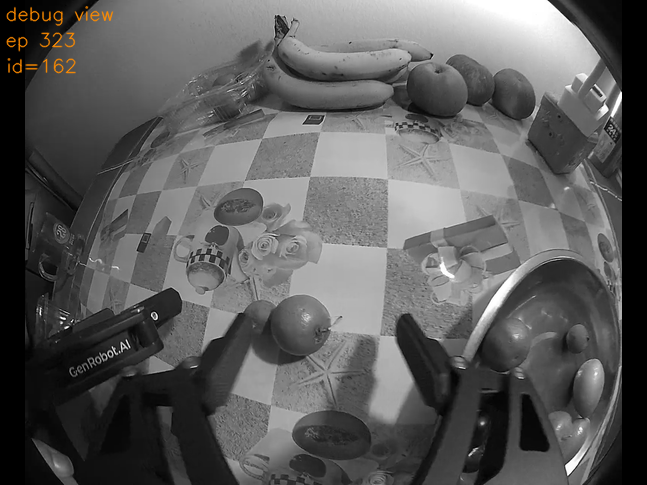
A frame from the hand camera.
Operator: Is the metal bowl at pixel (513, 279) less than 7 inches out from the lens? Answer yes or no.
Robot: Yes
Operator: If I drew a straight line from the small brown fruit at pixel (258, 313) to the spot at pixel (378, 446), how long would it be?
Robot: About 4.8 inches
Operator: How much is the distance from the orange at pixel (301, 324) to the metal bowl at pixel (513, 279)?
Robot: About 5.2 inches
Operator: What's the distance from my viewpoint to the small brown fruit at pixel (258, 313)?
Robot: About 5.3 inches
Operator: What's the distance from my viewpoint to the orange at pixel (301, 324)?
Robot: About 4.7 inches
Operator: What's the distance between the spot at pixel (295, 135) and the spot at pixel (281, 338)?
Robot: About 7.8 inches
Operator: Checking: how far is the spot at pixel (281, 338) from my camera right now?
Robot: About 4.8 inches
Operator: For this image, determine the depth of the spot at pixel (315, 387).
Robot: About 5.3 inches
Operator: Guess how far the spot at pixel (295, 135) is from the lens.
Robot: About 8.6 inches
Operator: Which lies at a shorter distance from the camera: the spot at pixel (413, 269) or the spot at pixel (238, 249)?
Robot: The spot at pixel (413, 269)
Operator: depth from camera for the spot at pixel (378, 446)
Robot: About 4.4 inches
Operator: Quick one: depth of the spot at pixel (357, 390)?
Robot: About 5.1 inches
